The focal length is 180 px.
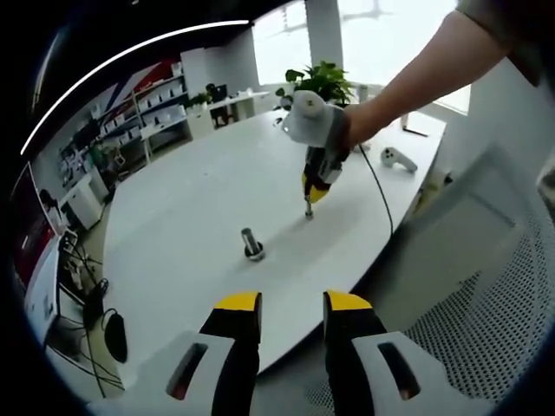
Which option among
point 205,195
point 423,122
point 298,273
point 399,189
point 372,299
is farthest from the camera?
point 423,122

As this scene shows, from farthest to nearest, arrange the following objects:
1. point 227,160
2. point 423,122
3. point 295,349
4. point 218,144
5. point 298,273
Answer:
1. point 423,122
2. point 218,144
3. point 227,160
4. point 298,273
5. point 295,349

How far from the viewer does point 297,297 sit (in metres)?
0.270

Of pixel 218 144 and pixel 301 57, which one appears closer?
pixel 218 144

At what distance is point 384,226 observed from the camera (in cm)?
35.6

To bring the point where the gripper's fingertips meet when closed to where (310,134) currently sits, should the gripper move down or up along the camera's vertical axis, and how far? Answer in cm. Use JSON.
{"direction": "up", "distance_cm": 15.4}

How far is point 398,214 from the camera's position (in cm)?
37.6

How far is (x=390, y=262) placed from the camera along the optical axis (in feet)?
0.979

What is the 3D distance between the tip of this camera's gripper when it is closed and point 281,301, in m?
0.171

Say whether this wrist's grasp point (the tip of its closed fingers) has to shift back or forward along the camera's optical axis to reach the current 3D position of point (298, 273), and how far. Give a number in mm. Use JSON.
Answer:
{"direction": "forward", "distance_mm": 179}

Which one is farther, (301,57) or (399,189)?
(301,57)

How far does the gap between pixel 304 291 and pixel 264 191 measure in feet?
0.962

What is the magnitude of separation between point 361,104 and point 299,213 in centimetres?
26.1

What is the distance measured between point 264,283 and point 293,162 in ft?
1.376

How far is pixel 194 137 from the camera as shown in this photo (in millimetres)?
2596

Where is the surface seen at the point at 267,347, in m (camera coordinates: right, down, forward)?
(-0.031, 0.198, 0.211)

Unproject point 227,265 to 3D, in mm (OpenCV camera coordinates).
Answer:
(-117, 104, 327)

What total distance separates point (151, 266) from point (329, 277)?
1.294 ft

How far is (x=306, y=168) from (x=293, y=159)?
28.2 cm

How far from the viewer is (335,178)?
29.8 cm

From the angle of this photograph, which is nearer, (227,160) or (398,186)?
(398,186)

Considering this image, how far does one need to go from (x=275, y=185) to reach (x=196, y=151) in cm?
60.3

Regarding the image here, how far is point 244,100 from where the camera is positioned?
299.1 cm

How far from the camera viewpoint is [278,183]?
511 millimetres

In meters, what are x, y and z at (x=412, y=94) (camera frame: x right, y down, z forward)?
(0.177, -0.168, 0.179)

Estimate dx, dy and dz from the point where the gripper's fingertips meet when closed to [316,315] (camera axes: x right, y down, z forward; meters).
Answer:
(0.045, 0.108, 0.119)

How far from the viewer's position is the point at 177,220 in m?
0.442
